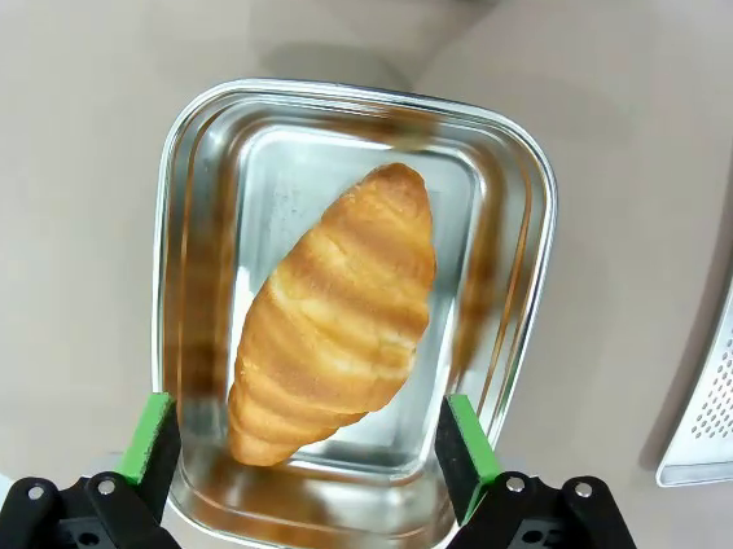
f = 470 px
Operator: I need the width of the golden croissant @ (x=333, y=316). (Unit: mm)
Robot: I'd put it at 65 mm.
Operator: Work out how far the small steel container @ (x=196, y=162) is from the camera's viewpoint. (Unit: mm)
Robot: Roughly 159 mm from the viewpoint.
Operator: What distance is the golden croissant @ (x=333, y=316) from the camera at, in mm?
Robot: Approximately 164 mm.
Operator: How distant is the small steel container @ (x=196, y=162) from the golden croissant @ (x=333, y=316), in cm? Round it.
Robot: It's about 7 cm.
